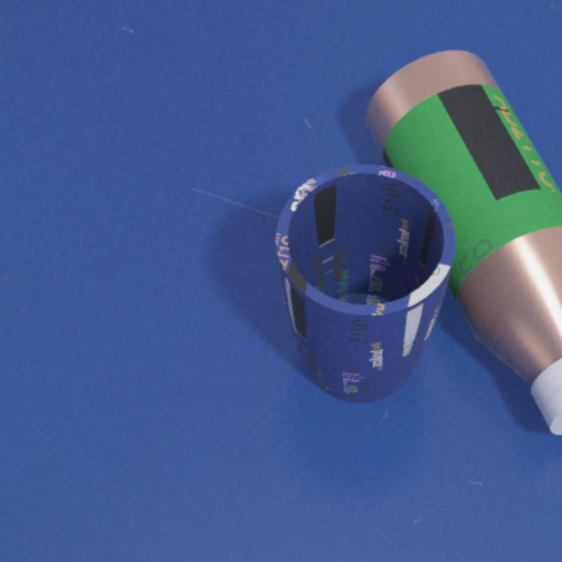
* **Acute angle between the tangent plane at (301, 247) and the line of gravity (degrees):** 4 degrees
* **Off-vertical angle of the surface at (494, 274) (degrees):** 49 degrees
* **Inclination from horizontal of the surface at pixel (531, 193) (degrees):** 17 degrees
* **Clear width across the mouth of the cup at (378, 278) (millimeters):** 43 mm
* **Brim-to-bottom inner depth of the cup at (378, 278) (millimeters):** 59 mm
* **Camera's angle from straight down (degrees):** 31 degrees
